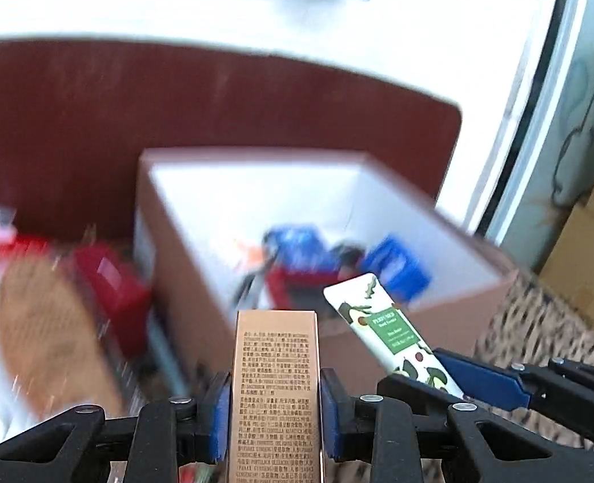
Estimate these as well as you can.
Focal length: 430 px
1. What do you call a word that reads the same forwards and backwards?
A palindrome
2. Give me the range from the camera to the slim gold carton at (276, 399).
Around 13.1cm.
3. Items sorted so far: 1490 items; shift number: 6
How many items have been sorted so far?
So far, 1490 items have been sorted.
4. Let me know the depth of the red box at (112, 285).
Roughly 31.3cm.
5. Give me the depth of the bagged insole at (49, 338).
Its depth is about 25.6cm.
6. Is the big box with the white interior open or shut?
It is open at the top.
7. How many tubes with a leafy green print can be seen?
There is one tube with a leafy green print.
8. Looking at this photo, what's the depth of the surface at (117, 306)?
29.8cm.
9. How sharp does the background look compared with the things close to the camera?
Background blurry, foreground sharper
